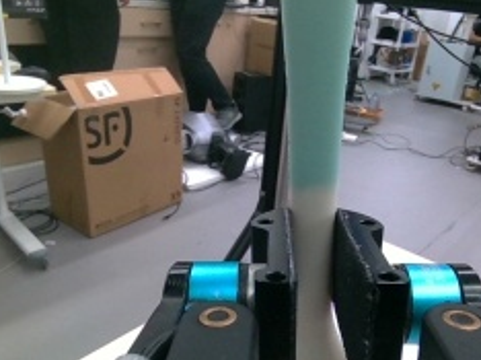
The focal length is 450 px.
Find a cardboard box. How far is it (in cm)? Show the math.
Pixel: (107, 124)
Endpoints: (84, 74), (143, 215)
Apparent span = sqrt((143 - 84)^2 + (215 - 74)^2) = 153 px
True span ≈ 62.6 cm
Depth = focal length * true span / apparent span = 450 * 62.6 / 153 = 184.1 cm
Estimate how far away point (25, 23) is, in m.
2.095
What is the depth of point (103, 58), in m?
2.152
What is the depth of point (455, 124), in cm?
424.8
